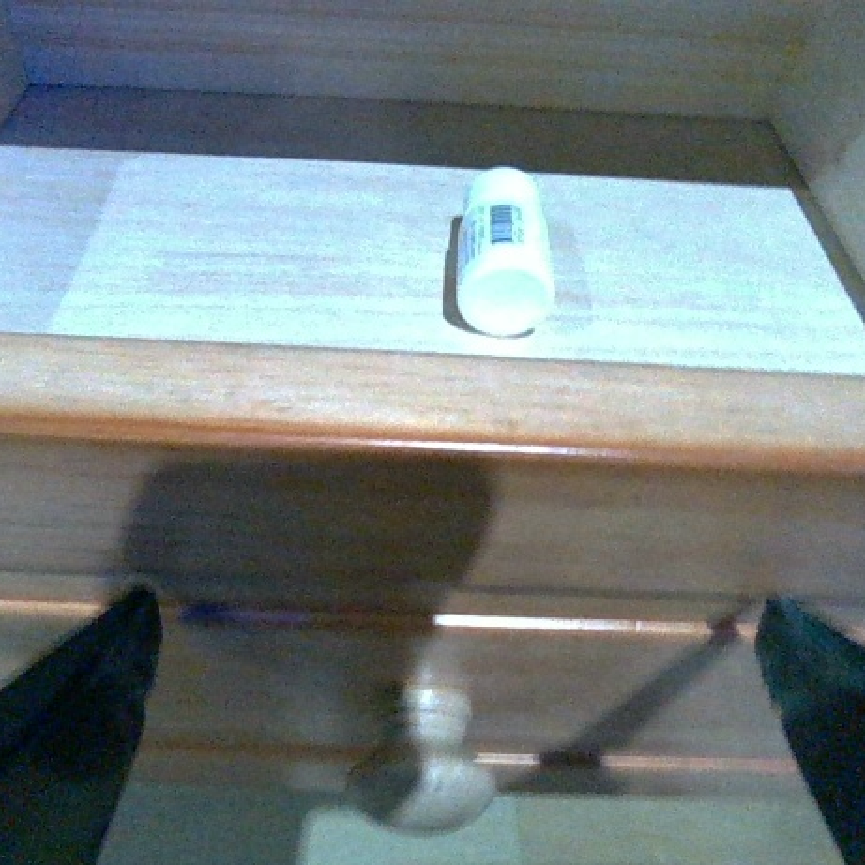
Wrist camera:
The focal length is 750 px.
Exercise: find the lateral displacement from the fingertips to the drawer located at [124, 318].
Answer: 9.3 centimeters to the left, approximately.
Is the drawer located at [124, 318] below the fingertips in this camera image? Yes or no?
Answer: No.
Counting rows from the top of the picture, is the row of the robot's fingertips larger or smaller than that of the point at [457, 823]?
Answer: The row number is smaller for the robot's fingertips.
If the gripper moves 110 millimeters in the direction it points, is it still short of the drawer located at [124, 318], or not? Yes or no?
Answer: yes
